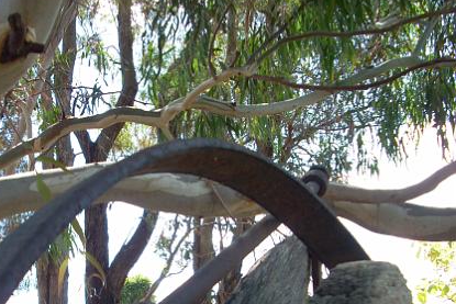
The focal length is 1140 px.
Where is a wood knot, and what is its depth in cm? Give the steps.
Pixel: (18, 41)
Opposite edges: (18, 13), (19, 58)
Span in pixels = √((19 − 18)² + (58 − 13)²) = 45 px
Actual span ≈ 9.5 cm
Depth = focal length × actual span ÷ span in pixels = 1140 × 9.5 ÷ 45 = 240.7 cm
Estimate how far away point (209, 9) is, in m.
2.95
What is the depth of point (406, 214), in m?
3.40
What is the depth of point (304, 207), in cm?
158.7
